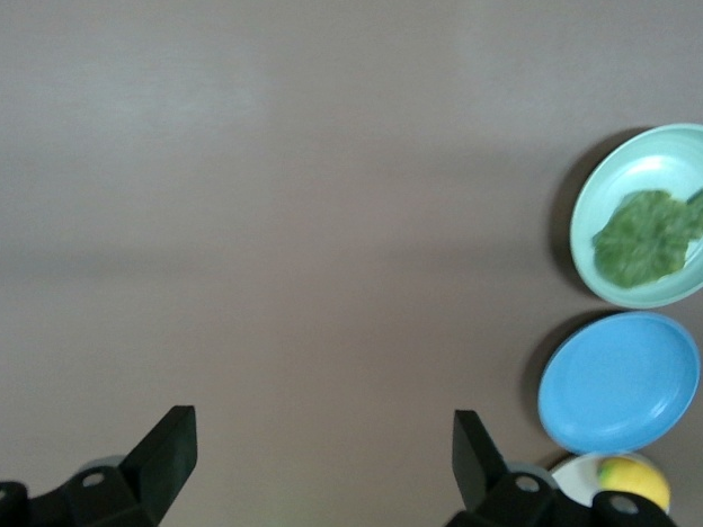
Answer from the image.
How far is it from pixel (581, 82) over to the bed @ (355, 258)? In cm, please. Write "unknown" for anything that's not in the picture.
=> unknown
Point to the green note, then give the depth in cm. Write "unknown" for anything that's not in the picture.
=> unknown
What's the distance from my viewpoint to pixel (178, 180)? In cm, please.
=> ~45.3 cm
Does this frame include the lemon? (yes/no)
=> yes
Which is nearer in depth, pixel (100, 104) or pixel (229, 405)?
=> pixel (100, 104)
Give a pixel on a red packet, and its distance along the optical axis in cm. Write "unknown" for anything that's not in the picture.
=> unknown
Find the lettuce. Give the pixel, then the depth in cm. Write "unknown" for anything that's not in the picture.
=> (643, 237), 47.8 cm
